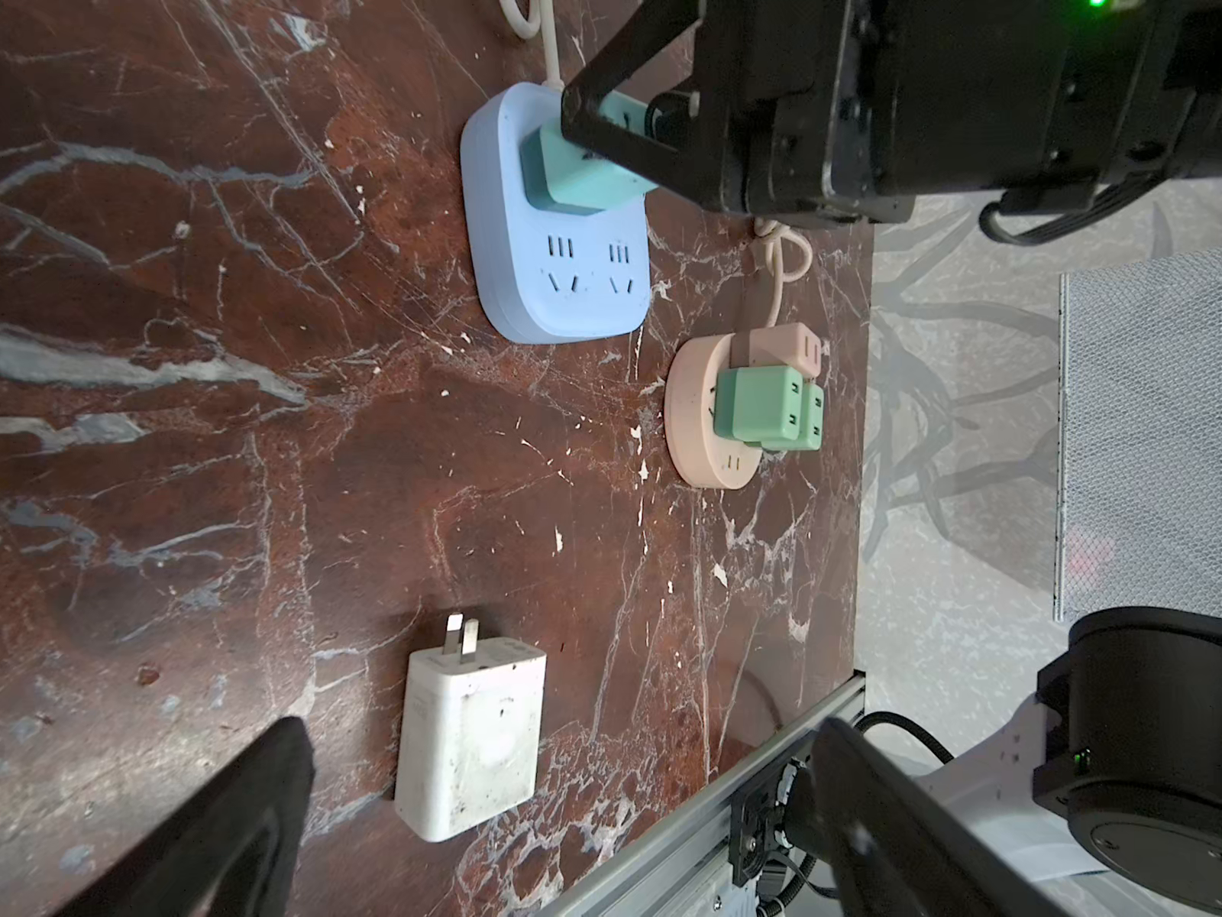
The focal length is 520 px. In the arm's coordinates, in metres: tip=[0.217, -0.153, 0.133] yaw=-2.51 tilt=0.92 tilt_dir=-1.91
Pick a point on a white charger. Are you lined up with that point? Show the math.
White charger: at (473, 695)
Going straight down, the gripper lands at: (295, 614)
Offset right in the picture ~ 0.051 m
Offset up in the picture ~ -0.034 m
Picture right, in the arm's axes = (cos(yaw), sin(yaw)) = (cos(-2.51), sin(-2.51)) = (-0.807, -0.590)
Picture up, in the arm's axes = (-sin(yaw), cos(yaw)) = (0.590, -0.807)
Move = offset right * picture right + offset up * picture up = 0.051 * (-0.807, -0.590) + (-0.034) * (0.590, -0.807) = (-0.061, -0.003) m
New position = tip + move = (0.217, -0.153) + (-0.061, -0.003) = (0.156, -0.156) m
Distance to move = sqrt((-0.061)**2 + (-0.003)**2) = 0.061 m
Lined up (within 0.02 m)? 0.061 >= 0.02, so no
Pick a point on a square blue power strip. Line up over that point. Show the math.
Square blue power strip: at (559, 265)
Going straight down, the gripper lands at: (295, 614)
Offset right in the picture ~ 0.096 m
Offset up in the picture ~ 0.129 m
Picture right, in the arm's axes = (cos(yaw), sin(yaw)) = (cos(-2.51), sin(-2.51)) = (-0.807, -0.590)
Picture up, in the arm's axes = (-sin(yaw), cos(yaw)) = (0.590, -0.807)
Move = offset right * picture right + offset up * picture up = 0.096 * (-0.807, -0.590) + 0.129 * (0.590, -0.807) = (-0.001, -0.161) m
New position = tip + move = (0.217, -0.153) + (-0.001, -0.161) = (0.216, -0.314) m
Distance to move = sqrt((-0.001)**2 + (-0.161)**2) = 0.161 m
Already lined up (within 0.02 m)? 0.161 >= 0.02, so no
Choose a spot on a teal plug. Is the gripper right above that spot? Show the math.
Teal plug: at (574, 183)
Going straight down, the gripper lands at: (295, 614)
Offset right in the picture ~ 0.082 m
Offset up in the picture ~ 0.152 m
Picture right, in the arm's axes = (cos(yaw), sin(yaw)) = (cos(-2.51), sin(-2.51)) = (-0.807, -0.590)
Picture up, in the arm's axes = (-sin(yaw), cos(yaw)) = (0.590, -0.807)
Move = offset right * picture right + offset up * picture up = 0.082 * (-0.807, -0.590) + 0.152 * (0.590, -0.807) = (0.024, -0.171) m
New position = tip + move = (0.217, -0.153) + (0.024, -0.171) = (0.241, -0.324) m
Distance to move = sqrt(0.024**2 + (-0.171)**2) = 0.173 m
Lined up (within 0.02 m)? 0.173 >= 0.02, so no
